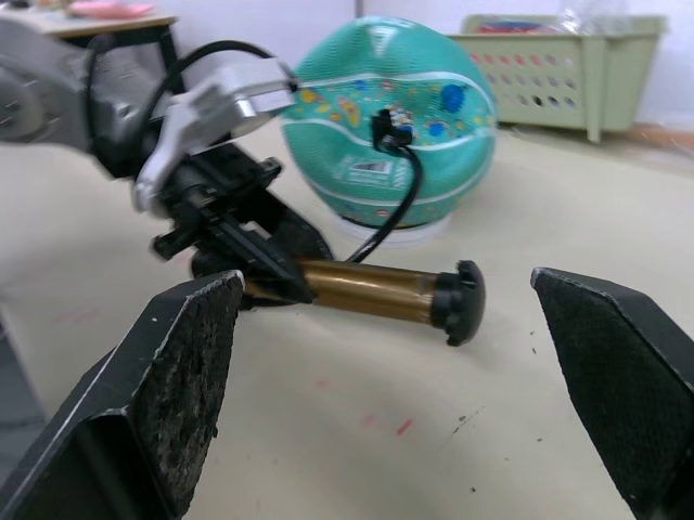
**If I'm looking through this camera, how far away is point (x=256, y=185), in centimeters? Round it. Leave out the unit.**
26

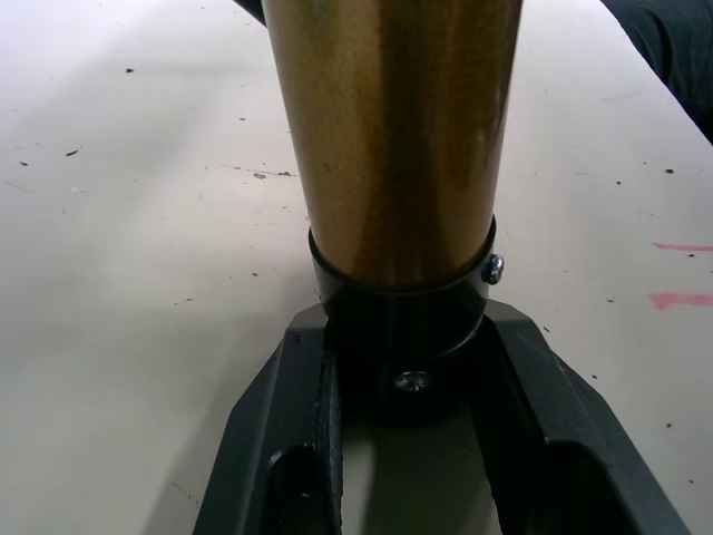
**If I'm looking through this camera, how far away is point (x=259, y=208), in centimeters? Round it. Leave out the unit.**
13

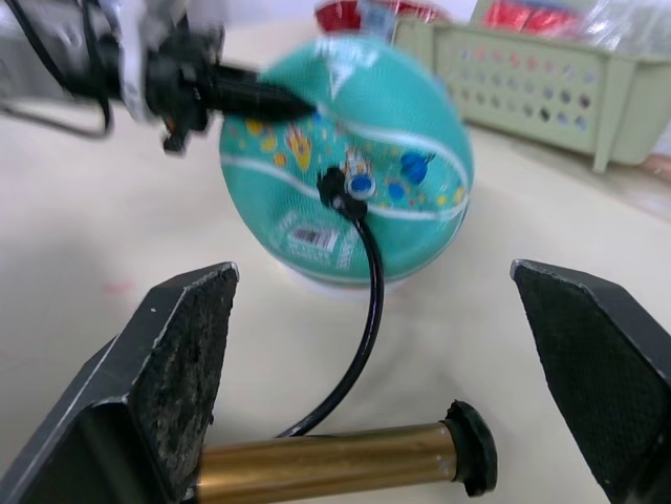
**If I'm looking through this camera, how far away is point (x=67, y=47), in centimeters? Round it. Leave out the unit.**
25

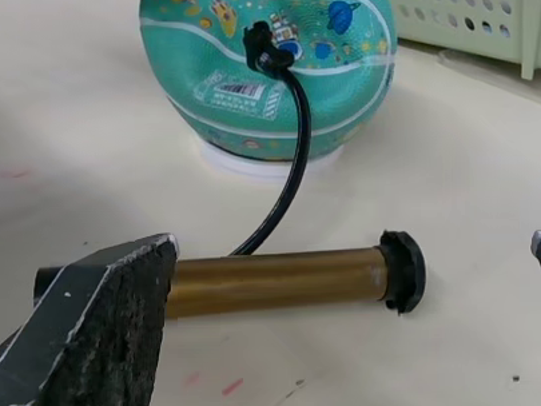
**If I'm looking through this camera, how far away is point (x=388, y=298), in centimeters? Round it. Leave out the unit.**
27

